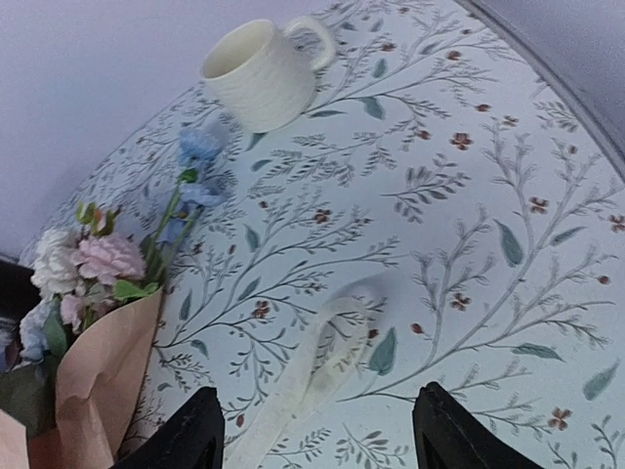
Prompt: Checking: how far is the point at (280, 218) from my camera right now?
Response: Approx. 28.7 cm

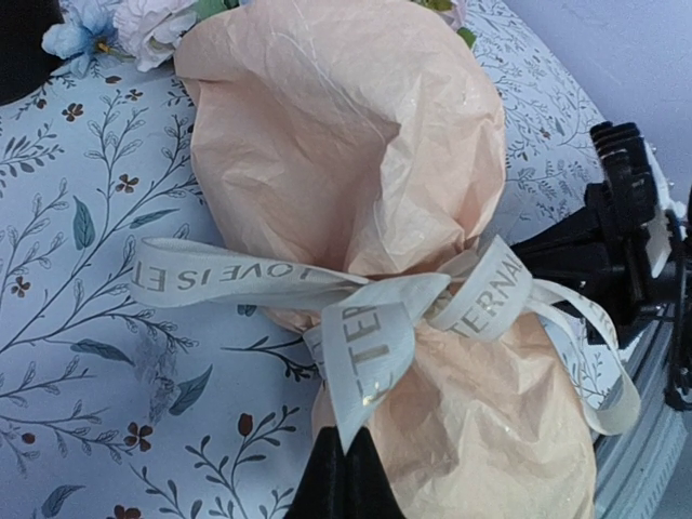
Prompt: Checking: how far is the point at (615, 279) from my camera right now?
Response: Approx. 17.5 cm

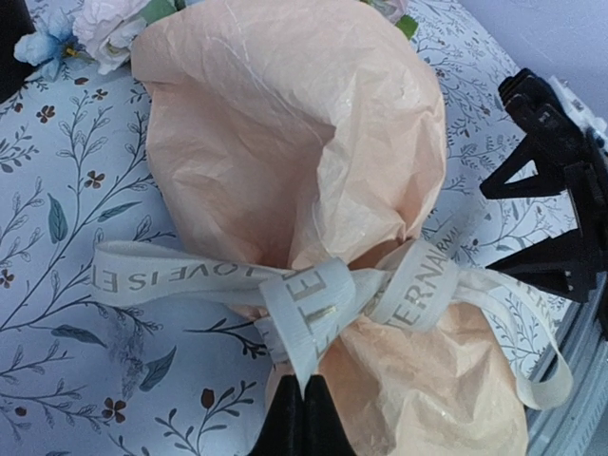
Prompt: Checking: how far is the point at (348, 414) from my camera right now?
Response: Approx. 11.5 cm

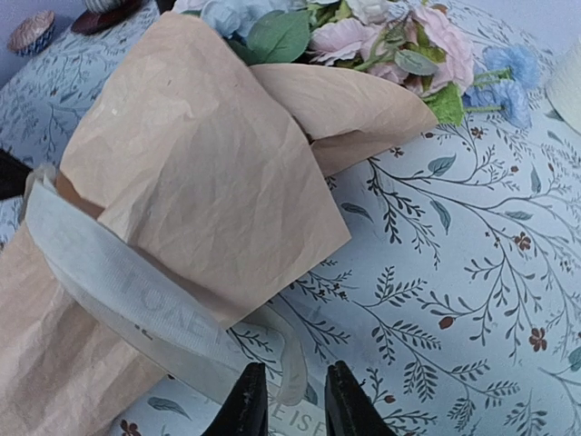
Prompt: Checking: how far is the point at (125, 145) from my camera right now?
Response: Approx. 11.9 cm

